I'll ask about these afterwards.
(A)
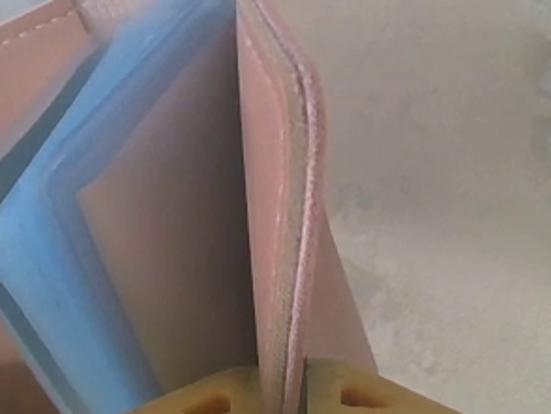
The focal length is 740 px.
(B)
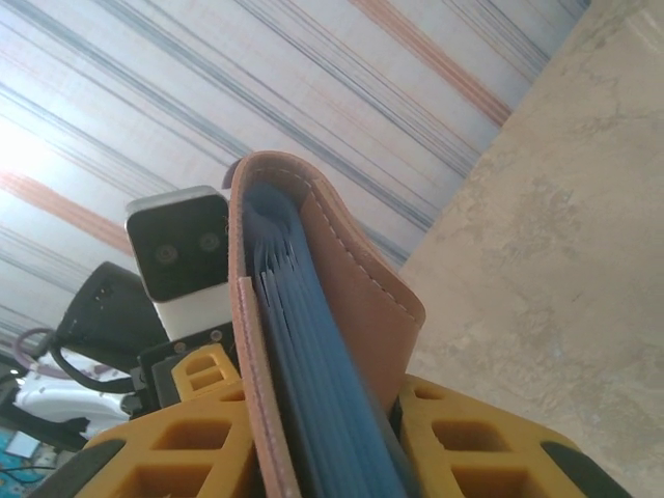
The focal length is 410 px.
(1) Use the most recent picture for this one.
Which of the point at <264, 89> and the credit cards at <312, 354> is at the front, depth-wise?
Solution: the credit cards at <312, 354>
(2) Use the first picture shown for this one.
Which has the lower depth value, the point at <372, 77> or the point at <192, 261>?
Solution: the point at <192, 261>
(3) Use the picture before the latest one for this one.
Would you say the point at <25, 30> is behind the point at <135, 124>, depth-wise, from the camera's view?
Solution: yes
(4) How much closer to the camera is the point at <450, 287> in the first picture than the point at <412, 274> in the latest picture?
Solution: 277 millimeters
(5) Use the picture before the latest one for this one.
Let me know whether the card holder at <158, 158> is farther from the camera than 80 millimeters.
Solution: yes
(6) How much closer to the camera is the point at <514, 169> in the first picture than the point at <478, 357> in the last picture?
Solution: 75 millimeters
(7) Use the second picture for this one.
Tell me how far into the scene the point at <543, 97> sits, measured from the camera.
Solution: approx. 584 millimeters
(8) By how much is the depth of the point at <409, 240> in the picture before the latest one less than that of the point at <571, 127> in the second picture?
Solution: 111 millimeters
